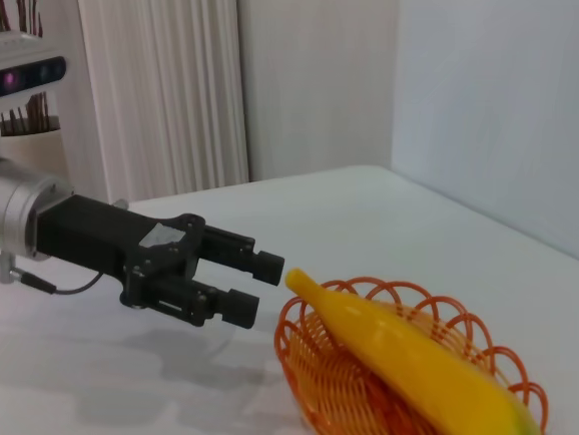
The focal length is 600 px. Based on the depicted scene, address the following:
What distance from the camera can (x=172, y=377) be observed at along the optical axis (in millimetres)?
390

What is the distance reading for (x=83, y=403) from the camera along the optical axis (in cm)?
36.9

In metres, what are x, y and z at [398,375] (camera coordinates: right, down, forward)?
(0.058, 0.085, 0.325)

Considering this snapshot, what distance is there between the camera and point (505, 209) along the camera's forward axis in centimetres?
60.7

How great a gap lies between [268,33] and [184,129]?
42.1cm

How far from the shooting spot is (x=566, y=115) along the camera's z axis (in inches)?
20.59

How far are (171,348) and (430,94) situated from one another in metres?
0.436

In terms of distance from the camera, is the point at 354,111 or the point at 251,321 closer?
the point at 251,321

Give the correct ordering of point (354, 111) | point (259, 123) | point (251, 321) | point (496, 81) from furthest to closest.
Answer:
point (259, 123) > point (354, 111) > point (496, 81) > point (251, 321)

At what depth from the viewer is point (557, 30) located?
0.520 m

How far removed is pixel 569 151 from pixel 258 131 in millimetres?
1408

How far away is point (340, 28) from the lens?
125.7 centimetres

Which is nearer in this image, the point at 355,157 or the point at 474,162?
the point at 474,162

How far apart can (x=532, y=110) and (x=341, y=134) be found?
805 millimetres

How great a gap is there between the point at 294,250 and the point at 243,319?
23.3cm

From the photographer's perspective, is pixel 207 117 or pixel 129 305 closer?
pixel 129 305

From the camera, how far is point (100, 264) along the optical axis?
357mm

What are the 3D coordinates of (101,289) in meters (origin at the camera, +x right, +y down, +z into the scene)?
(-0.157, 0.060, 0.508)

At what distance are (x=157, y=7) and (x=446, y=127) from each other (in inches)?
48.81

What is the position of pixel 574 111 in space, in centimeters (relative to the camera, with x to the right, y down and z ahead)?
(23.9, -8.8, 51.5)

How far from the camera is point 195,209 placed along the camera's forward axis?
673 mm

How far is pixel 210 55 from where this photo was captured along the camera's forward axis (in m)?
1.808

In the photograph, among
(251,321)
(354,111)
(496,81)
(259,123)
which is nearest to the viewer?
(251,321)
